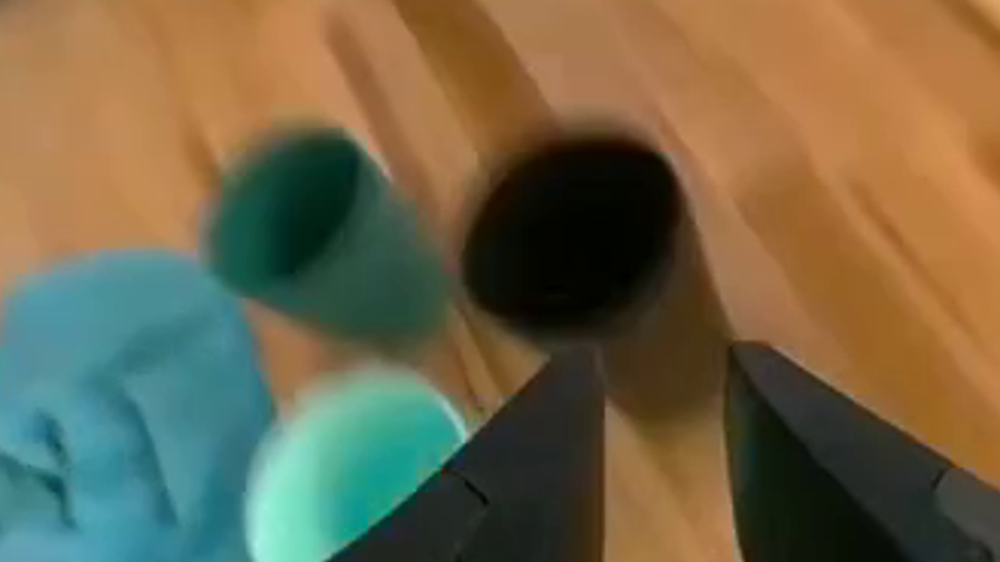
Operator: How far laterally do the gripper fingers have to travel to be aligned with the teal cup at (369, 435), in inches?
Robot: Left: 3.5 in.
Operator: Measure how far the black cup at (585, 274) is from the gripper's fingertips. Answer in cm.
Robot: 24.8 cm.
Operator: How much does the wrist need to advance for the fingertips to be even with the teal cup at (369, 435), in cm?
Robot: 22.3 cm.
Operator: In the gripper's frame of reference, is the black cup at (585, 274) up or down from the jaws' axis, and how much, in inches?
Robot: Down: 3.5 in.
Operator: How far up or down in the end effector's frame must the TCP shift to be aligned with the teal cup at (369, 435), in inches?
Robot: Down: 6.0 in.
